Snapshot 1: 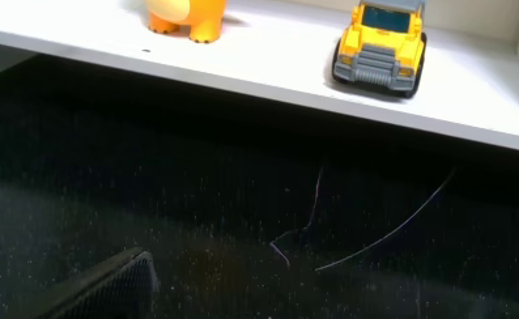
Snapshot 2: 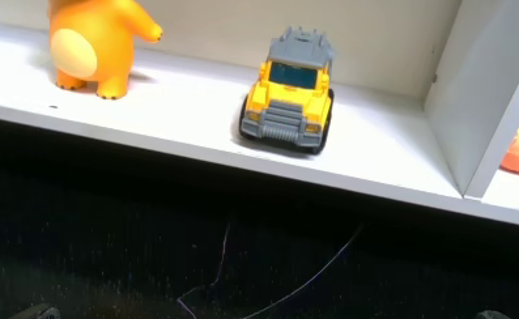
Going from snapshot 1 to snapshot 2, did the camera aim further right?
yes
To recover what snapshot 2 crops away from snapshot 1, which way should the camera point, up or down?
down
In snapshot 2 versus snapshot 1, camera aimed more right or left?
right
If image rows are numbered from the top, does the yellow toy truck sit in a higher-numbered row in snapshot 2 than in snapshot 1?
yes
